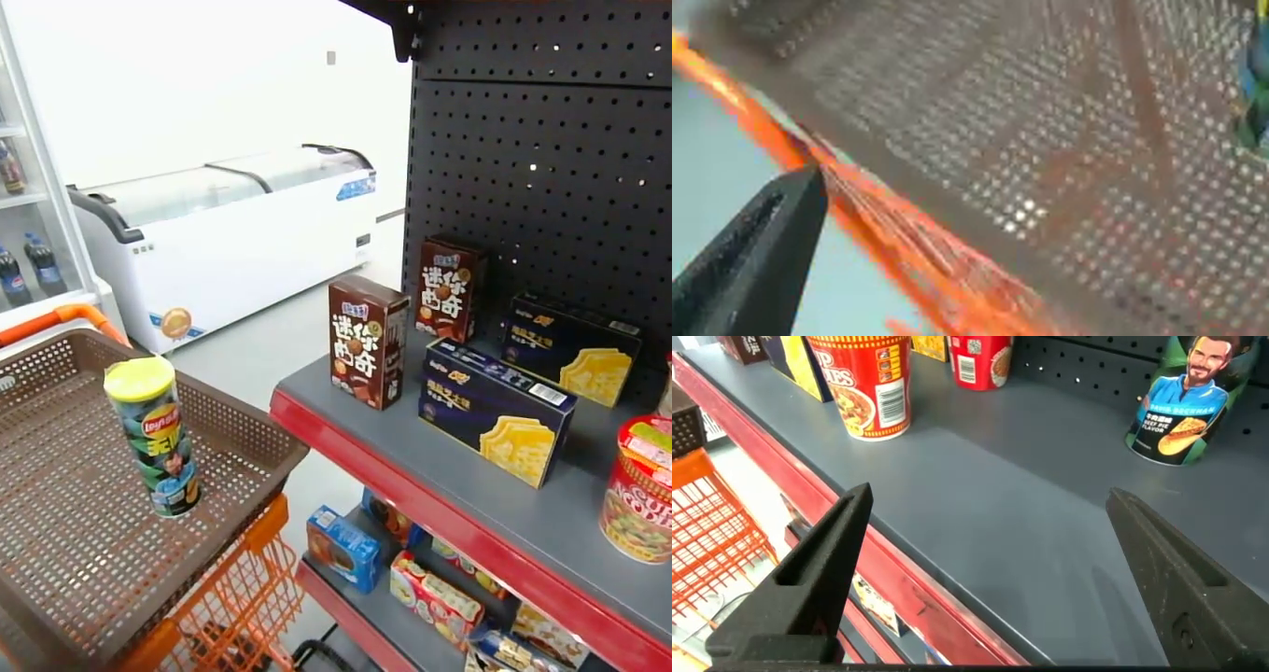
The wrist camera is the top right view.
The distance between the lens and the surface at 1022,95 is 55.3 cm.
Looking through the camera, the surface at 974,193 is about 51.7 cm away.
The surface at 783,137 and the surface at 974,193 sit about 15.4 cm from each other.
Looking through the camera, the surface at 783,137 is about 54.3 cm away.
The z-distance from the camera to the surface at 910,185 is 46.6 cm.
In terms of distance to the camera, between the surface at 777,54 and the surface at 1134,228 the larger belongs to the surface at 777,54.
